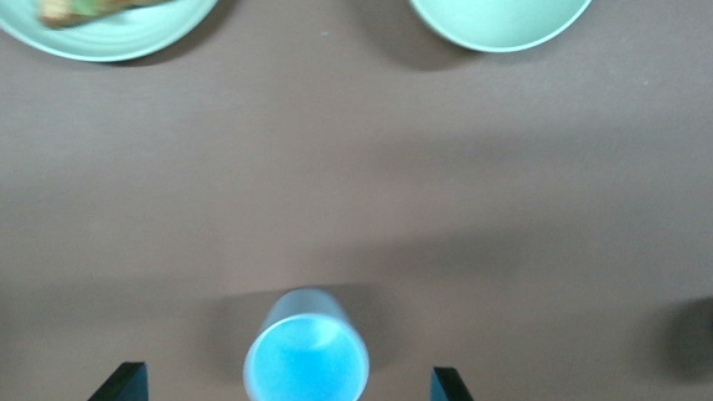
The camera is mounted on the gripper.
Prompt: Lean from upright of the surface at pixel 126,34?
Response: 78°

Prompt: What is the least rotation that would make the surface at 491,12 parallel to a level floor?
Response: 20°

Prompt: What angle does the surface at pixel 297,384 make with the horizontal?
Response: 82°

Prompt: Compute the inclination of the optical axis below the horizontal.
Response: 79°

